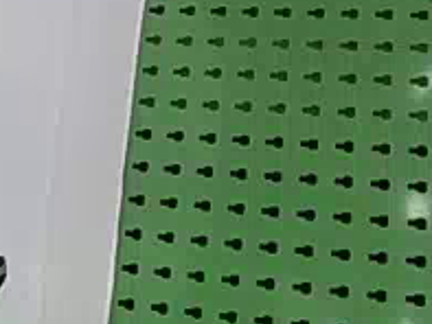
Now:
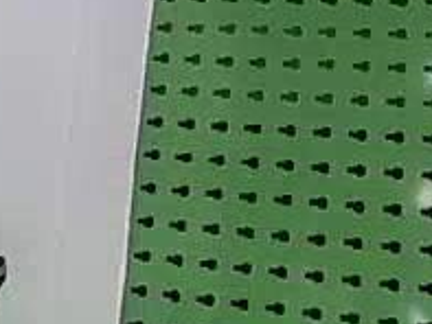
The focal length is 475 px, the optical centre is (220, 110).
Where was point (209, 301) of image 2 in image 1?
[197, 313]
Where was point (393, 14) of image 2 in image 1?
[379, 27]
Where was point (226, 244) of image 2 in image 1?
[214, 255]
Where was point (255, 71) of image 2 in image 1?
[243, 83]
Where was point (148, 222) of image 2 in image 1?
[136, 234]
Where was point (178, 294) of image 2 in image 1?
[166, 307]
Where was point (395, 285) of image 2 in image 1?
[383, 296]
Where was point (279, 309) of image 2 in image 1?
[267, 322]
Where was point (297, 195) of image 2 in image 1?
[284, 207]
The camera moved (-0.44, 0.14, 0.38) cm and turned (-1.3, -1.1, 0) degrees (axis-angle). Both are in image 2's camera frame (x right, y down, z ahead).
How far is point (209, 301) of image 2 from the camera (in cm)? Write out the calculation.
Match in image 1: (197, 313)
Lens distortion: small
Without the rotation = (197, 313) rotated by (1.3, 1.1, 0) degrees = (206, 300)
Disparity in x = 206 - 209 = -3 px, too small to triangulate
Estimated depth ≈ 69.3 cm
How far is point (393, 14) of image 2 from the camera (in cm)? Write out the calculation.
Match in image 1: (379, 27)
Lens distortion: small
Without the rotation = (379, 27) rotated by (1.3, 1.1, 0) degrees = (390, 15)
Disparity in x = 390 - 393 = -3 px, too small to triangulate
Estimated depth ≈ 69.9 cm
